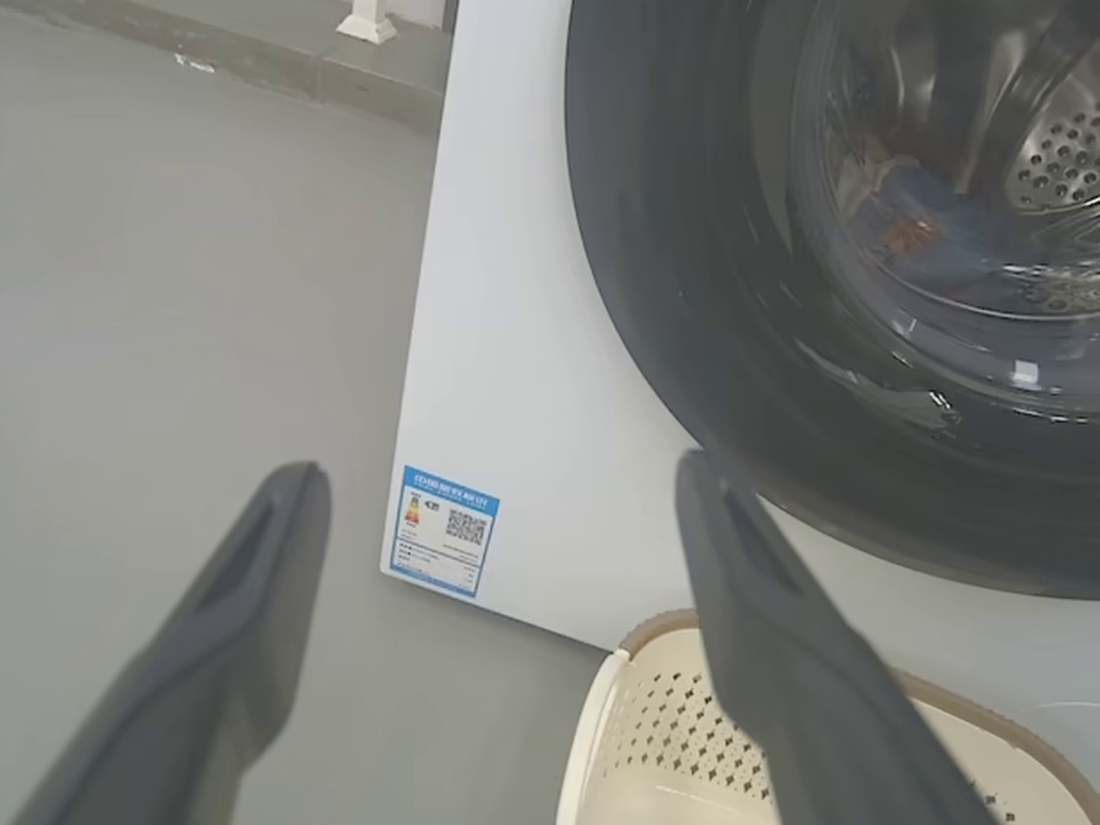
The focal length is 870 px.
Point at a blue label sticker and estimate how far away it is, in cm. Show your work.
Location: (444, 515)
Edge pixels: (396, 519), (487, 545)
Apparent span = √((487 - 396)² + (545 - 519)²) = 95 px
Physical span ≈ 6.2 cm
Depth = focal length × physical span / apparent span = 870 × 6.2 / 95 = 56.8 cm
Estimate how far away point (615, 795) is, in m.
0.51
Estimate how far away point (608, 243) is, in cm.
38.7
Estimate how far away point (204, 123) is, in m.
1.10
